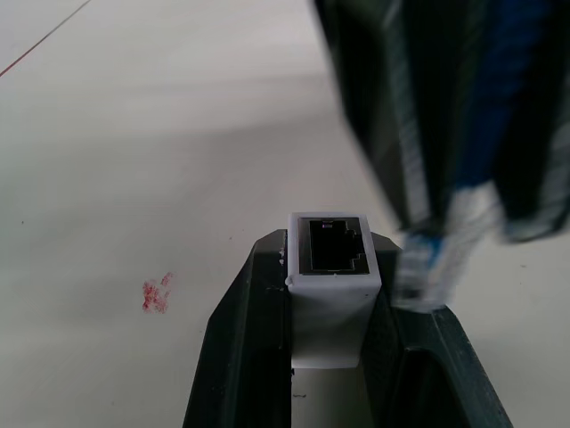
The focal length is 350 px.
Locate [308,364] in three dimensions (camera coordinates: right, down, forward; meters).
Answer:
(0.006, 0.035, 0.083)

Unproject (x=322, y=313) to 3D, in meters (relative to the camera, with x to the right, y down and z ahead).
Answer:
(0.008, 0.020, 0.072)

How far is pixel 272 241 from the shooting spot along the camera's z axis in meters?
0.079

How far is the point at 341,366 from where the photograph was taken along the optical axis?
8.4cm

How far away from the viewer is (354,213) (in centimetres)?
8.2

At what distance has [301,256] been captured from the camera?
0.237 ft

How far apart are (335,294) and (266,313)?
0.015m

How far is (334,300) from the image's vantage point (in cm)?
6.9

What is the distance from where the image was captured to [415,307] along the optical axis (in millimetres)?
64

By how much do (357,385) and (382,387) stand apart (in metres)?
0.019

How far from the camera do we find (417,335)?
60 millimetres

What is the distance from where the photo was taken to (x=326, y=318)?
0.073 meters

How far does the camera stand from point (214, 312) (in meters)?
0.064

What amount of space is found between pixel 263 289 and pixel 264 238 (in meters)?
0.017

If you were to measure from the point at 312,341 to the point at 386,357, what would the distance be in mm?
19

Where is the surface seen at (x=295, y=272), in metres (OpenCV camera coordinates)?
(0.002, 0.011, 0.069)

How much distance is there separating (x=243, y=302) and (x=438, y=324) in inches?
1.37
